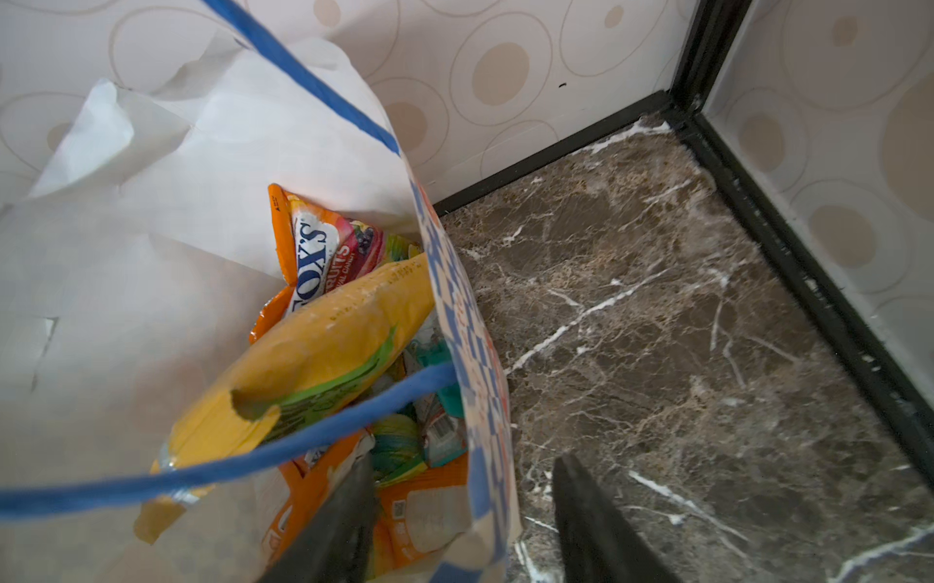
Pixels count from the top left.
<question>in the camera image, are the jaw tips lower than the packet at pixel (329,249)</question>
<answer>yes</answer>
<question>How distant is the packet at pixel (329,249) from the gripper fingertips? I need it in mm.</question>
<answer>197</answer>
